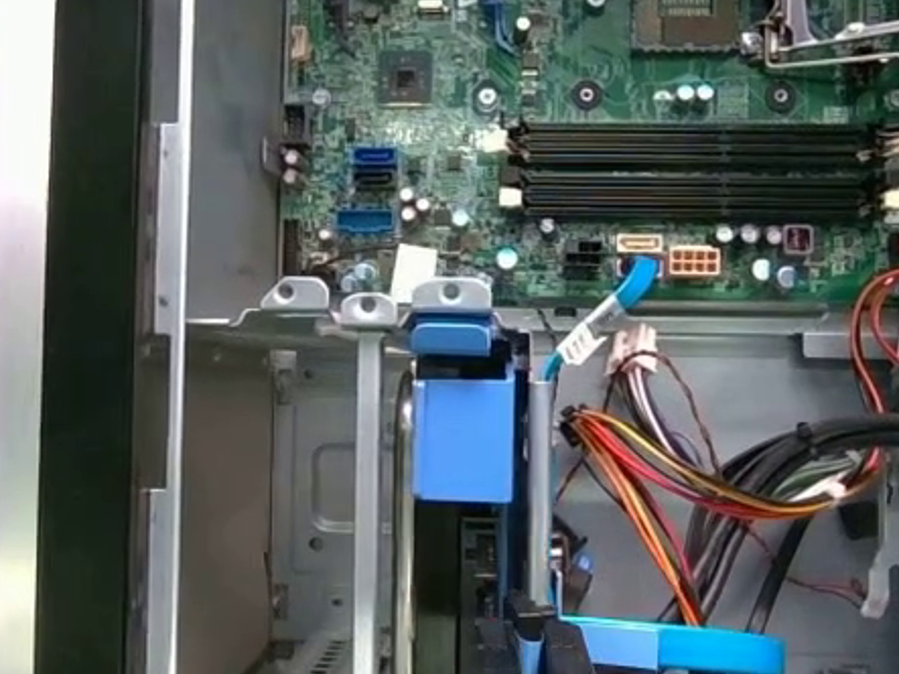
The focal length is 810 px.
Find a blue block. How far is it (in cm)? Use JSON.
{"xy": [465, 451], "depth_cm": 17.4}
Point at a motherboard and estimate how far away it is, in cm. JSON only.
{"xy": [536, 98], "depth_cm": 31.9}
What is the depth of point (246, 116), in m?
0.281
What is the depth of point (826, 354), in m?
0.314
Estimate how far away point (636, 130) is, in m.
0.313
